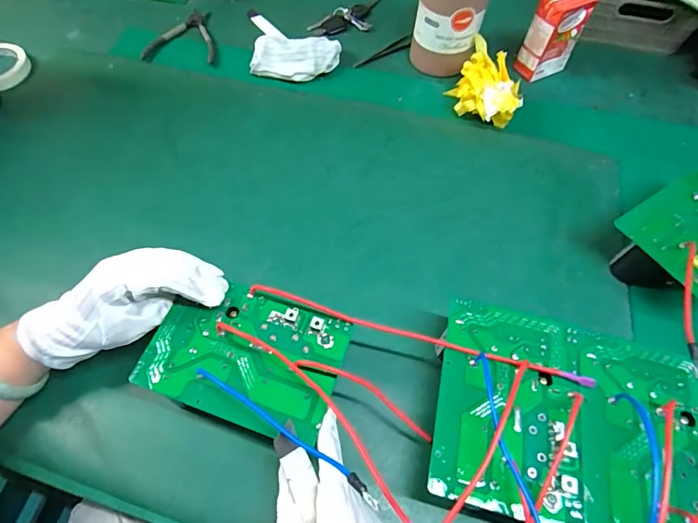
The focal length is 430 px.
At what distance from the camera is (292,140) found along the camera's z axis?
54.9cm

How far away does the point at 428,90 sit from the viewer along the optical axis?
61.6 centimetres

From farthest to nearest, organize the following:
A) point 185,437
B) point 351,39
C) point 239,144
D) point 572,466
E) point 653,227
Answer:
point 351,39
point 239,144
point 653,227
point 185,437
point 572,466

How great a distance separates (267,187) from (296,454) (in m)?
0.318

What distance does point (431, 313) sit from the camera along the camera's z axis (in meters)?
0.450

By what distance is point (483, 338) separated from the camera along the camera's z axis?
383 mm

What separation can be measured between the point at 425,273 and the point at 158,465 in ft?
1.016

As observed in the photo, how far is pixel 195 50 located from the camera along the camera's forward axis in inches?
24.95

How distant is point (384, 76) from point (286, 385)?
479 millimetres

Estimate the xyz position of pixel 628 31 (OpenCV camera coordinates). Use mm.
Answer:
(413, -343, 654)

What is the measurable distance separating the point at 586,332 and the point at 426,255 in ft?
0.544

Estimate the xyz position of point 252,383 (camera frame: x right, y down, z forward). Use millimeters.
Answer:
(-79, 99, 354)

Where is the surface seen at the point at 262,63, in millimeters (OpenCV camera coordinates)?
(-123, -281, 595)

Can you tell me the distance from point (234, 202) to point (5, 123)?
1.119 feet

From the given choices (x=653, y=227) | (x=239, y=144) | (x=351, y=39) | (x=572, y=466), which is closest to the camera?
(x=572, y=466)

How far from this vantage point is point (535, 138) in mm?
577

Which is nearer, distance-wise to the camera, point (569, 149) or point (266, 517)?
point (266, 517)

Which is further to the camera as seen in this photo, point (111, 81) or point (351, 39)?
point (351, 39)

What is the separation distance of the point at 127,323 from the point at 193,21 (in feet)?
1.734

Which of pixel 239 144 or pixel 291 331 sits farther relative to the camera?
pixel 239 144

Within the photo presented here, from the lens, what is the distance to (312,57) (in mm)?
599

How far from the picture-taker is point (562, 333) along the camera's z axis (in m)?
0.389

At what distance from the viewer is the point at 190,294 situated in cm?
35.8
